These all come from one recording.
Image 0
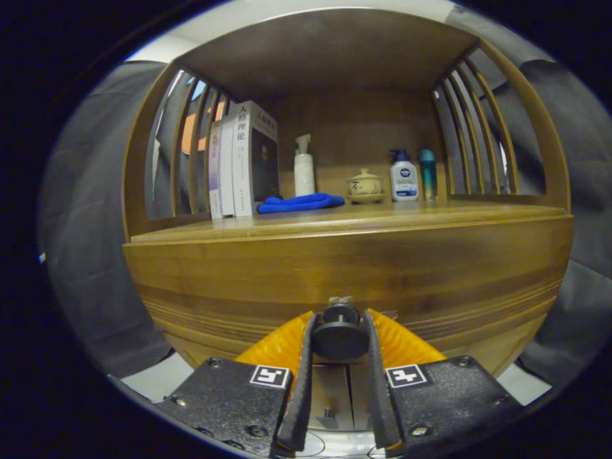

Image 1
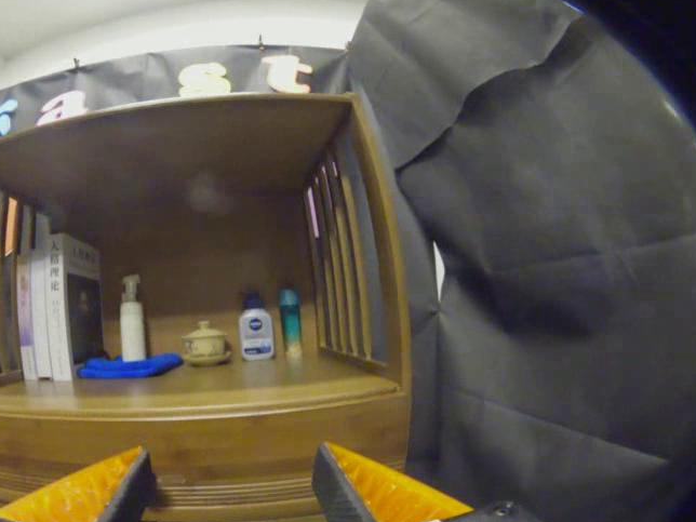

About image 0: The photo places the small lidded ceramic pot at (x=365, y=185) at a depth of 399 millimetres.
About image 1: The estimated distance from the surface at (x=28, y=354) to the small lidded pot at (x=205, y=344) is 310 millimetres.
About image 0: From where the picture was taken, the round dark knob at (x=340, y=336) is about 101 millimetres away.
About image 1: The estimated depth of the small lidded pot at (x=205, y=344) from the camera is 526 millimetres.
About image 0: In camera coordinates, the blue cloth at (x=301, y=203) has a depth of 362 millimetres.
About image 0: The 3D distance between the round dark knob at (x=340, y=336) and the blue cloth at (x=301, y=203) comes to 290 millimetres.
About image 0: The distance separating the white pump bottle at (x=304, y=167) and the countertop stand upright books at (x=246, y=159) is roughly 135 millimetres.
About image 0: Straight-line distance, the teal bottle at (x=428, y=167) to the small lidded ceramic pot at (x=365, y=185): 171 millimetres.
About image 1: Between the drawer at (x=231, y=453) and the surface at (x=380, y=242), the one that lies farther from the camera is the surface at (x=380, y=242).
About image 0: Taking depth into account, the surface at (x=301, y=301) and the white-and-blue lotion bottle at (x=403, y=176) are 388 millimetres apart.
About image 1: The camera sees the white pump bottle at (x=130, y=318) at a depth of 506 millimetres.
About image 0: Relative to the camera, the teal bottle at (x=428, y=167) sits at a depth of 397 millimetres.
